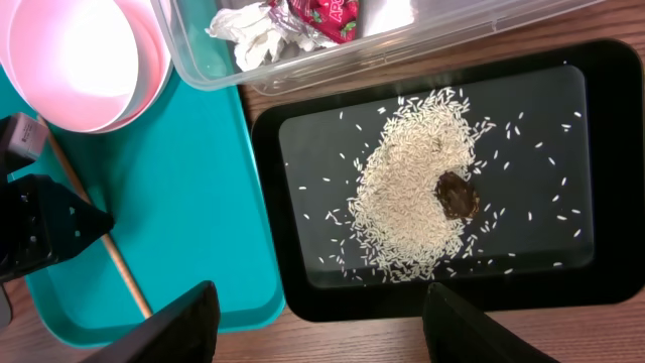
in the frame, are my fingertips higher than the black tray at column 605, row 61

No.

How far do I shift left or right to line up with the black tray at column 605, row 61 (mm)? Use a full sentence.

The side offset from the fingertips to the black tray at column 605, row 61 works out to 197 millimetres to the right.

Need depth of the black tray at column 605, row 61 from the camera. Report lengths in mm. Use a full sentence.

The range from the camera to the black tray at column 605, row 61 is 225 millimetres.

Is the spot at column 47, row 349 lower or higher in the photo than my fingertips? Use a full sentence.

In the photo, the spot at column 47, row 349 appears lower than the fingertips.

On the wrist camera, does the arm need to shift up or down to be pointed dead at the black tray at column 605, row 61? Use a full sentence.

In my own camera frame, to point at the black tray at column 605, row 61 I have to go up.

